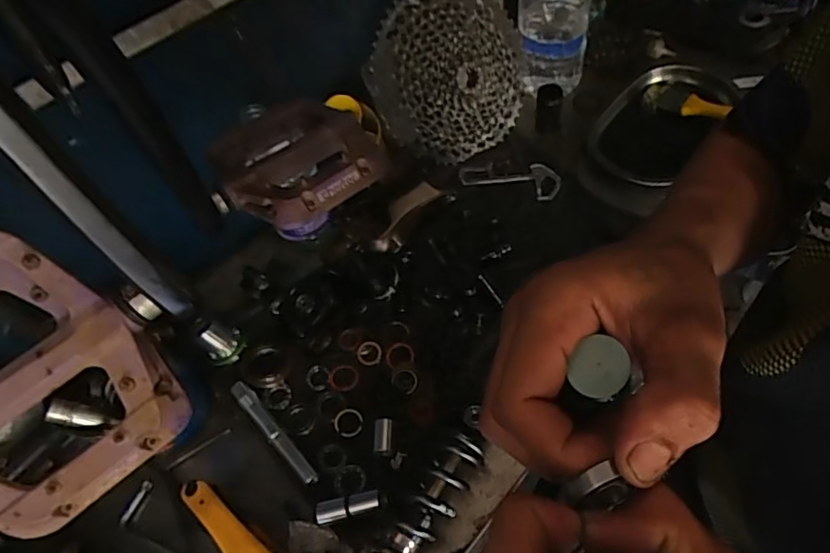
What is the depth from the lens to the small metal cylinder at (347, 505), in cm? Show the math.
Opposite edges: (315, 517), (380, 500)
True size across the line of sight ≈ 6.0 cm
Size in the image = √((380 - 315)² + (517 - 500)²) = 67 px
Focal length ≈ 550 px
Distance from the camera = focal length × true size / size in the image = 550 × 6.0 / 67 = 49.3 cm
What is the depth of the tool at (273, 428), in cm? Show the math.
Opposite edges: (234, 384), (315, 484)
True size across the line of sight ≈ 12.6 cm
Size in the image = √((315 - 234)² + (484 - 384)²) = 129 px
Distance from the camera = focal length × true size / size in the image = 550 × 12.6 / 129 = 53.7 cm
